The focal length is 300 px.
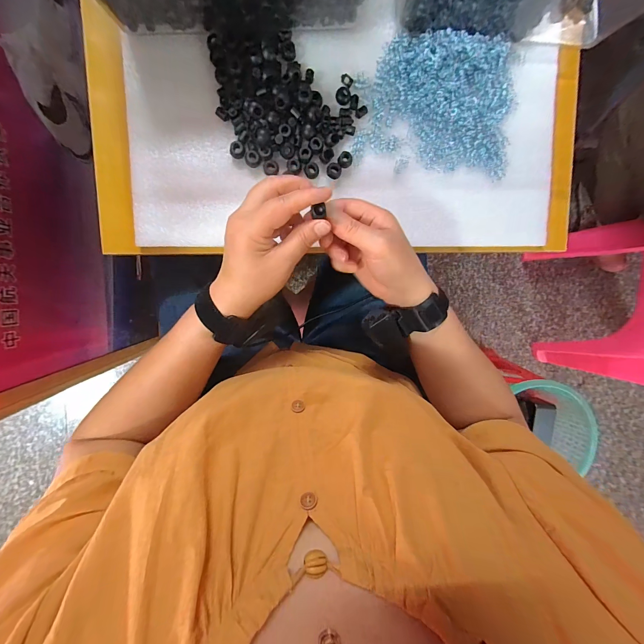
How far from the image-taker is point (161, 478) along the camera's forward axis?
206 mm

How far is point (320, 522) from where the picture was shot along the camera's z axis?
21.0 cm

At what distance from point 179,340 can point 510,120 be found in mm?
472

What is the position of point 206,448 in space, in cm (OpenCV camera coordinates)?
(-8.6, 9.4, 22.4)

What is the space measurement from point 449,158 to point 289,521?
418 millimetres

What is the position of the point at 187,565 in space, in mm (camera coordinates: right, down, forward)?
(-76, 137, 170)

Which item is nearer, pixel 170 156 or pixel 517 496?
pixel 517 496

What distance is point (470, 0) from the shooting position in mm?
334

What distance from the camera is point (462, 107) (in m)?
0.36

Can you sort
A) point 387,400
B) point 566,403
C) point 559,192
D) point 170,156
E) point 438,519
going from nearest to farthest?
point 438,519 → point 387,400 → point 170,156 → point 559,192 → point 566,403

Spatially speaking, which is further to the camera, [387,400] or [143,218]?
[143,218]

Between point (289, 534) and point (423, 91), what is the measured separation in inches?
18.03

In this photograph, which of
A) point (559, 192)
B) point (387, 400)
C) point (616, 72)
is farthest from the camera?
point (616, 72)

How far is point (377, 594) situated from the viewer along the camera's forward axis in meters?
0.18

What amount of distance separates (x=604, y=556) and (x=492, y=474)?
0.07 meters

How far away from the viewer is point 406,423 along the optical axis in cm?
26.3

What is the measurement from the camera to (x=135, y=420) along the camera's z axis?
0.997 feet

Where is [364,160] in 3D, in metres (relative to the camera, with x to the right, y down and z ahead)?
(0.051, -0.195, 0.364)

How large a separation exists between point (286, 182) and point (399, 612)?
31.5cm

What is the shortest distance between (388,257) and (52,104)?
0.54m

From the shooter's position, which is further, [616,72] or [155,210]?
[616,72]

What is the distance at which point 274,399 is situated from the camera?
0.919ft

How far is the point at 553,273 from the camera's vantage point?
35.51 inches
